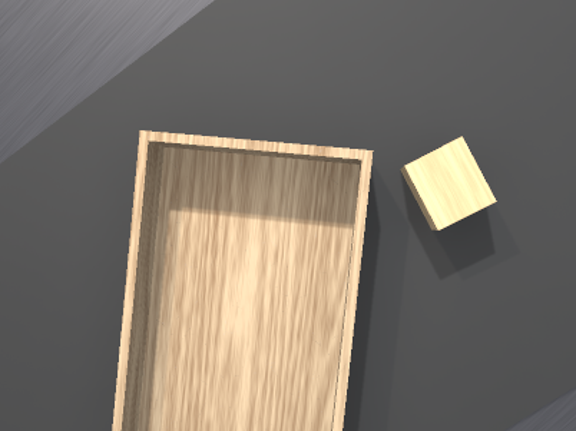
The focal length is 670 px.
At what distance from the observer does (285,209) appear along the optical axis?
0.36m

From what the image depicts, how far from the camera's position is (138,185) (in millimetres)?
331

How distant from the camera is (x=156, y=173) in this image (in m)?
0.35

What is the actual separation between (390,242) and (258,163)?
80 millimetres

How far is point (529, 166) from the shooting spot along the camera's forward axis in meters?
0.35

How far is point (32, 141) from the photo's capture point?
0.37m

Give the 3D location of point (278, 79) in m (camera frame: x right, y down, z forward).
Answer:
(-0.005, -0.072, 0.360)

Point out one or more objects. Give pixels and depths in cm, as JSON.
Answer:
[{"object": "tray", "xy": [238, 330], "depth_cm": 35.8}, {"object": "block", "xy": [447, 183], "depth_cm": 33.0}]

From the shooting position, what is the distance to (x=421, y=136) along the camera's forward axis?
354 millimetres

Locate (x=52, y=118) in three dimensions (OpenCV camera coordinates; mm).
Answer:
(-131, -54, 371)

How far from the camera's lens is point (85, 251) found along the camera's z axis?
0.37 meters

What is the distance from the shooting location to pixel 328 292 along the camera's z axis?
355 millimetres
